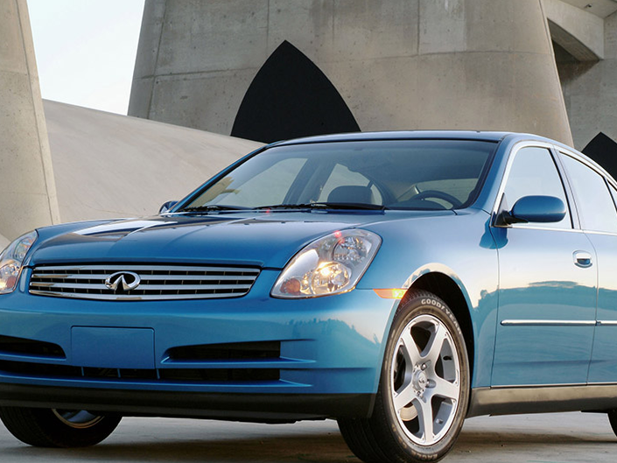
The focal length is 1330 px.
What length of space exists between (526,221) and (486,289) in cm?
59

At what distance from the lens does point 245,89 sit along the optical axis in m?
31.0

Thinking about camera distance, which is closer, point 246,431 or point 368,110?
point 246,431

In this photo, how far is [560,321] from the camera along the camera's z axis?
6.26 metres

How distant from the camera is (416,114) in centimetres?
2909

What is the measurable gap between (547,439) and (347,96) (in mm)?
22996

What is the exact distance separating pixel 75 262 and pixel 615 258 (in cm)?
299

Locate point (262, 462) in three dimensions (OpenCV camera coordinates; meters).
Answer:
(-0.19, 0.93, 5.36)

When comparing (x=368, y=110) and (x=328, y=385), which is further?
(x=368, y=110)

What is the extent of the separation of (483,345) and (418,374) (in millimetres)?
463

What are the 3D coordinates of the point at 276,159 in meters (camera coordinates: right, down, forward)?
(-0.16, -0.37, 6.91)

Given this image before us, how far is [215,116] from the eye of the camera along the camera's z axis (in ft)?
103

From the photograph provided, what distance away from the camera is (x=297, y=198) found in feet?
21.4

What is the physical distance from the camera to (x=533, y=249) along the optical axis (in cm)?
617

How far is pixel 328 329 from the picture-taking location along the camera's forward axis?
4.94m

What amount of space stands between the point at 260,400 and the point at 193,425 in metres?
2.66

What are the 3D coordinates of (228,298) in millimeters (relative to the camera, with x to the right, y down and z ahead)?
(-301, 255, 5020)

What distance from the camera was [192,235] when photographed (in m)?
5.34

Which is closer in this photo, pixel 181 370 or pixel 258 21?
pixel 181 370

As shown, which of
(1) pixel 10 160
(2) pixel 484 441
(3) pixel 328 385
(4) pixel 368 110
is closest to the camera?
(3) pixel 328 385

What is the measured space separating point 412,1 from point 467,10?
49.6 inches

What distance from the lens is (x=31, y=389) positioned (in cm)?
535

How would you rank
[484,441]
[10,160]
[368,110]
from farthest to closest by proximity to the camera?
[368,110] → [10,160] → [484,441]
